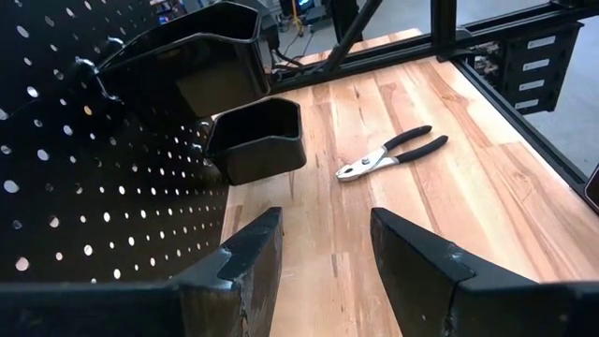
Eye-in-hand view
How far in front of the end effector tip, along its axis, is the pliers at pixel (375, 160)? Around 27.9 centimeters to go.
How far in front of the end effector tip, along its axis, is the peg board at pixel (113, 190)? Around 9.8 centimeters to go.
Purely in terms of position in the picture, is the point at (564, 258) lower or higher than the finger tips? In the picture, the point at (564, 258) appears lower than the finger tips.
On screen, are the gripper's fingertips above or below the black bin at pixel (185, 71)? In the picture, the gripper's fingertips are below the black bin at pixel (185, 71).
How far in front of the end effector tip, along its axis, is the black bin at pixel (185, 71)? Around 12.3 centimeters to go.
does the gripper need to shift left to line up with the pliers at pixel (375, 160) no
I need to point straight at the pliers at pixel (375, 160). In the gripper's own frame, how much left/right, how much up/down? Shift 8.4 centimeters right and 6.6 centimeters down.
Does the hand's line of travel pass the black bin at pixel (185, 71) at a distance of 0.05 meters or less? no
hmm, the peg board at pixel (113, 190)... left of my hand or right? It's left for the peg board at pixel (113, 190).
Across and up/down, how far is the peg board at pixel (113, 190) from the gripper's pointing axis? Move 14.4 centimeters left and 3.0 centimeters down.
